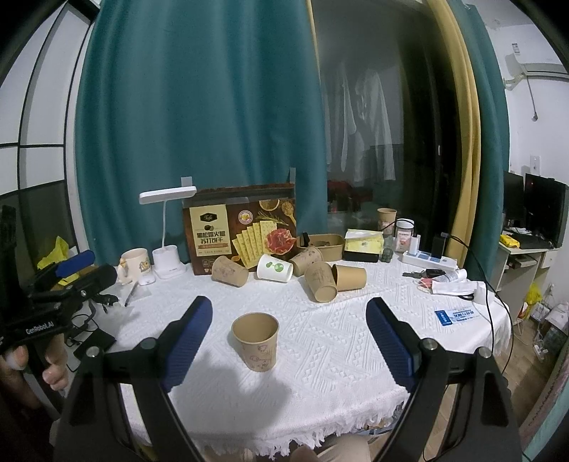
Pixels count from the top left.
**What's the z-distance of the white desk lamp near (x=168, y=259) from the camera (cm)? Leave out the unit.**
63.3

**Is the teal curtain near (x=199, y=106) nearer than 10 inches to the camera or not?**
no

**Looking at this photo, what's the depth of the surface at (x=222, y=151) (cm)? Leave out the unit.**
63.6

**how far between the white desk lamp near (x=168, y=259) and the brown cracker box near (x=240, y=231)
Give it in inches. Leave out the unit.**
10.5

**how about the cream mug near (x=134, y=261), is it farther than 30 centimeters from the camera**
yes

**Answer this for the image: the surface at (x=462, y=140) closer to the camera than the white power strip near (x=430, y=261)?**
no

